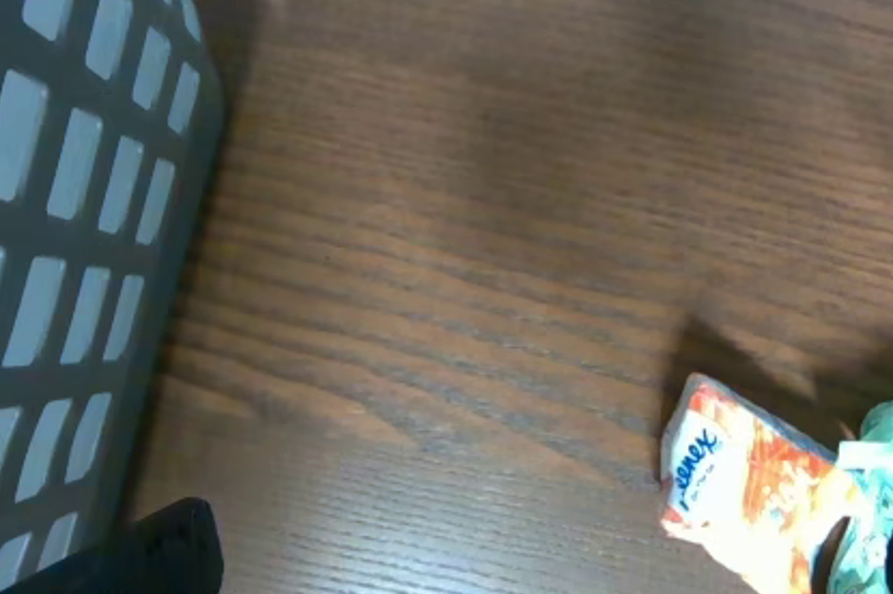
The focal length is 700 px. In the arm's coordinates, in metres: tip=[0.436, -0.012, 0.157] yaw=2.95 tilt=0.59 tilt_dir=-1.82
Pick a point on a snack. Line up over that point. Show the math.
Snack: at (758, 493)
Going straight down, the gripper lands at: (532, 441)
Error right in the image ~ 0.070 m
Error up in the image ~ -0.012 m
Image right, in the arm's axes = (cos(yaw), sin(yaw)) = (cos(2.95), sin(2.95)) = (-0.982, 0.190)
Image up, in the arm's axes = (-sin(yaw), cos(yaw)) = (-0.190, -0.982)
Move = error right * image right + error up * image up = 0.070 * (-0.982, 0.190) + (-0.012) * (-0.190, -0.982) = (-0.066, 0.025) m
New position = tip + move = (0.436, -0.012) + (-0.066, 0.025) = (0.370, 0.013) m
Length of the move = sqrt((-0.066)**2 + 0.025**2) = 0.071 m
Lined up before moving (within 0.02 m)? 0.071 >= 0.02, so no
